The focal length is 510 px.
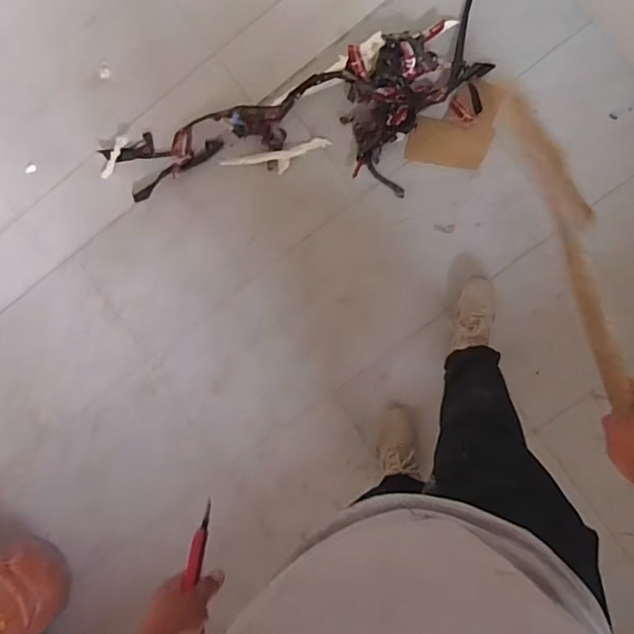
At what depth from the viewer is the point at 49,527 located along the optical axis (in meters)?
1.693

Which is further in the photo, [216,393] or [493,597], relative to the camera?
[216,393]

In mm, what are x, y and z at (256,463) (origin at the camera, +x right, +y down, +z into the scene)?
(-176, 433, 1636)

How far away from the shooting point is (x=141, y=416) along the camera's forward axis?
1.654m

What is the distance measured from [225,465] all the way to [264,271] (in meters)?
0.612

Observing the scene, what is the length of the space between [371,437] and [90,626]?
1.013 metres

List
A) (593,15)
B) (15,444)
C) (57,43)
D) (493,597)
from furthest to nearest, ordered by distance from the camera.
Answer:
(15,444) > (57,43) > (593,15) > (493,597)

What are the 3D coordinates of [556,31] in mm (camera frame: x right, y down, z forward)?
(641, -761, 1217)

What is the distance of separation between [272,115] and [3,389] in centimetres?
118.3

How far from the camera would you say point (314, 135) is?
55.65 inches

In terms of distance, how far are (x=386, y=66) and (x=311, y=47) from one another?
0.926 feet

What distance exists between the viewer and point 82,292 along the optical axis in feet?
5.383

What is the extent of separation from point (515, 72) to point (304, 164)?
0.653 metres

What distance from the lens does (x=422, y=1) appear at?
1.328 metres

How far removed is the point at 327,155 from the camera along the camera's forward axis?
1.420 metres

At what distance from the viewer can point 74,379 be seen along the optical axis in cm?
166.9

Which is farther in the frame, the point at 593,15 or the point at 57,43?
the point at 57,43

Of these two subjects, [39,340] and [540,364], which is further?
[39,340]

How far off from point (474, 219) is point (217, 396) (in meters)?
0.942

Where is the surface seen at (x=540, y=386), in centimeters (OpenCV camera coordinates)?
(61.9, 18.5, 138.4)

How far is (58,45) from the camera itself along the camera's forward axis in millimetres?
1549

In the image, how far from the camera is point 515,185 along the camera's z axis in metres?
1.301

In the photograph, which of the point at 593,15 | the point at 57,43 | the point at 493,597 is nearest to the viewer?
the point at 493,597
